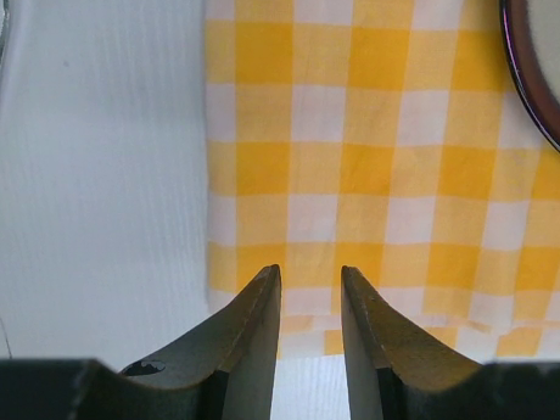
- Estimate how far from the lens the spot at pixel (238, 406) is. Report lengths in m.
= 0.074
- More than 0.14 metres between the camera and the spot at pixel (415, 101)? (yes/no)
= yes
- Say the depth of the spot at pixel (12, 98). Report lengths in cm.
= 22.3
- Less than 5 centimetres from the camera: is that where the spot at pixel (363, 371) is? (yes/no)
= no
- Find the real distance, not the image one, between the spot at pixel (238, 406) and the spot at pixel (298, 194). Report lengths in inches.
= 6.3
